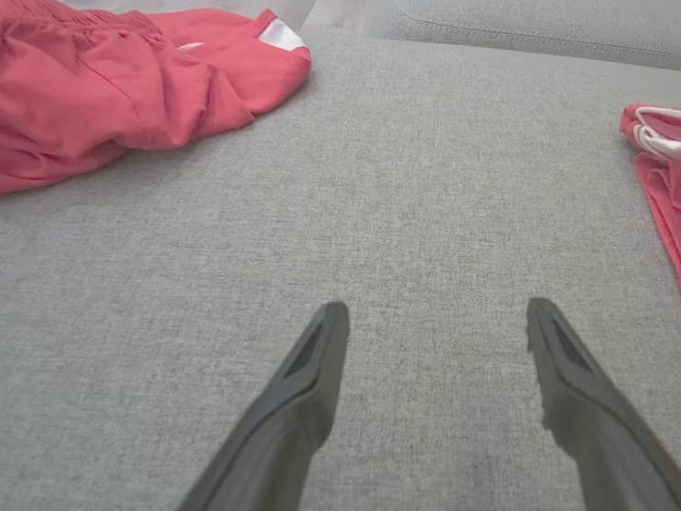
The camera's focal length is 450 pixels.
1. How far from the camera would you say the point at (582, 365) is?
7.6 centimetres
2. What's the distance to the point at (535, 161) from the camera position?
22.4 centimetres
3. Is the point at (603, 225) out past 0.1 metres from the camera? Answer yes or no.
Yes
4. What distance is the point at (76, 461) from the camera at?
14.2 centimetres
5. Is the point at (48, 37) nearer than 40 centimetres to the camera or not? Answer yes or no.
Yes
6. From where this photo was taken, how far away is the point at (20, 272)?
19.3 centimetres
